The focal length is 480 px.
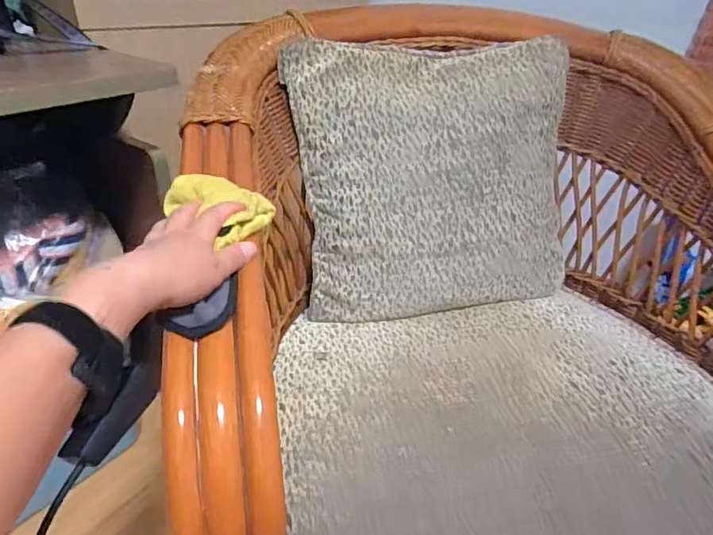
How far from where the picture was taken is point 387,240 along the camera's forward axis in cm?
67.9

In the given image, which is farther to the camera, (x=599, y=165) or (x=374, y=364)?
(x=599, y=165)

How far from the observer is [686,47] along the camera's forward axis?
1121mm

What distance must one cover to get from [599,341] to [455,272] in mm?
229

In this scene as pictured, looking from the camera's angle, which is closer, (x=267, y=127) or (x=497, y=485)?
(x=497, y=485)

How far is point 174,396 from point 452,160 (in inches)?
18.88

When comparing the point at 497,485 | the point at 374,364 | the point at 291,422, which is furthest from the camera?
the point at 374,364

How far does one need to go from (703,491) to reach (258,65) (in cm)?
73.3

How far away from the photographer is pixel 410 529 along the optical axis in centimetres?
45.0

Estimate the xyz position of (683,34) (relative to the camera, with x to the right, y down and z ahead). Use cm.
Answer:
(75.9, -54.2, 111.9)

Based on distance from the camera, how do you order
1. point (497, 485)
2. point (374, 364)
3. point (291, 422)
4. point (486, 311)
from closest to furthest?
point (497, 485) < point (291, 422) < point (374, 364) < point (486, 311)

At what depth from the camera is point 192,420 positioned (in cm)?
35.9

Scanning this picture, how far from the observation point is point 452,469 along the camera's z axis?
0.505m

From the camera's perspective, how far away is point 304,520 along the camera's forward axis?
44.9 centimetres

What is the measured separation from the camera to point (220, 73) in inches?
24.92

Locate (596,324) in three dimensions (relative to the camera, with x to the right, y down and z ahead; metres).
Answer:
(0.371, 0.088, 0.744)

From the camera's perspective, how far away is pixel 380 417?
561mm

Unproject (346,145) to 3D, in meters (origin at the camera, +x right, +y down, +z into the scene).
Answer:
(-0.014, -0.171, 0.677)

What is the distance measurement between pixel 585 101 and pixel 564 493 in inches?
24.96

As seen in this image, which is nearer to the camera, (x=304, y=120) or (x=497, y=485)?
(x=497, y=485)

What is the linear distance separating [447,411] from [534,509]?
13.6cm

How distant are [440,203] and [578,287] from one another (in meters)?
0.374

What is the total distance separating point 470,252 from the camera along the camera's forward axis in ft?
2.288
